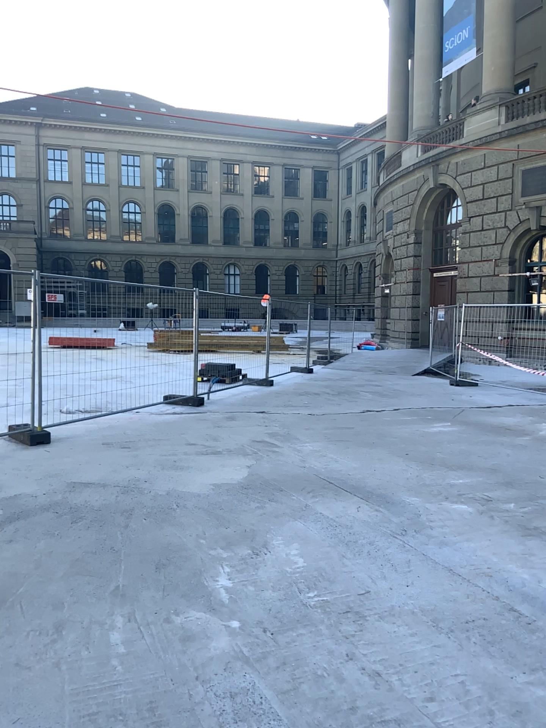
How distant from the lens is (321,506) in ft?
16.0

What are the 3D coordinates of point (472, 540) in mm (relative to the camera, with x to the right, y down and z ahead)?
(1407, 1295, 4250)

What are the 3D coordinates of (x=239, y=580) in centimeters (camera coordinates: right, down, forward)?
(-19, 131, 354)

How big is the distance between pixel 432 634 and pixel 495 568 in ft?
3.24

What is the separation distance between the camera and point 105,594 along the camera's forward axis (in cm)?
331

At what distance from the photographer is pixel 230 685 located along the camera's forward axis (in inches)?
100

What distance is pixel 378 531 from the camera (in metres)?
4.37

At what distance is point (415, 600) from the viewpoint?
3.35 m

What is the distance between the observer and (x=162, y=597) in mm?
3301

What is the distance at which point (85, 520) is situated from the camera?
436 centimetres

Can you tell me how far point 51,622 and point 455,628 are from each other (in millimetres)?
2023

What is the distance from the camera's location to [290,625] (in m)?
3.05

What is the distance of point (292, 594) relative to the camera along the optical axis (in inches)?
133

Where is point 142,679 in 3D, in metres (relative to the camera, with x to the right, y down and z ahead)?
(-0.55, 1.38, 2.57)
